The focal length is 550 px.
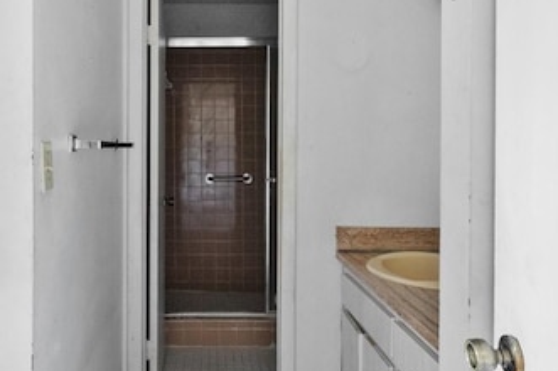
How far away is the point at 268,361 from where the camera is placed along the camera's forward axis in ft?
10.7

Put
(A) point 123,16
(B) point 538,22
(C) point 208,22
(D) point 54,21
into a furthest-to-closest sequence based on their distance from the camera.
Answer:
(C) point 208,22, (A) point 123,16, (D) point 54,21, (B) point 538,22

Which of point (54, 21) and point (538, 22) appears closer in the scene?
point (538, 22)

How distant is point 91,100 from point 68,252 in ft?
1.69

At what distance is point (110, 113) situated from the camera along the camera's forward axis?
1998mm

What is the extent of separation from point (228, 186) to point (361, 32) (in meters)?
2.23

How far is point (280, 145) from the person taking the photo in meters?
2.40

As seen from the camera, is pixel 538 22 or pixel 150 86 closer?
pixel 538 22

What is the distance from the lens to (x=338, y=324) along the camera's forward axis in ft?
8.15

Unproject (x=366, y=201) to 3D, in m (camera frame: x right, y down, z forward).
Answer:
(0.36, 0.06, 2.48)

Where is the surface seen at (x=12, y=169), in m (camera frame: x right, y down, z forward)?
(-0.56, -0.03, 1.09)

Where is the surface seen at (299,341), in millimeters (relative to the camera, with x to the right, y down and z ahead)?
(72, 656, 2462)

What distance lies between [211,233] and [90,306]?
272 cm

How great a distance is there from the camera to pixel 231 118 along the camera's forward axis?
4318 millimetres

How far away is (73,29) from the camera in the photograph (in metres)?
1.41

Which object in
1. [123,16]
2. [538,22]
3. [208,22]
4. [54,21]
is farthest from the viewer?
[208,22]

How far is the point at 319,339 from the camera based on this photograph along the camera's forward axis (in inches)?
97.4

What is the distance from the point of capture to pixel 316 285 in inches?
96.7

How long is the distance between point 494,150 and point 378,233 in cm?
153

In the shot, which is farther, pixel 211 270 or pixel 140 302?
pixel 211 270

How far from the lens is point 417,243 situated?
252 cm

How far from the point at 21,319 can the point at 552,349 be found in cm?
95

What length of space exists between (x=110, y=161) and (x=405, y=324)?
44.9 inches
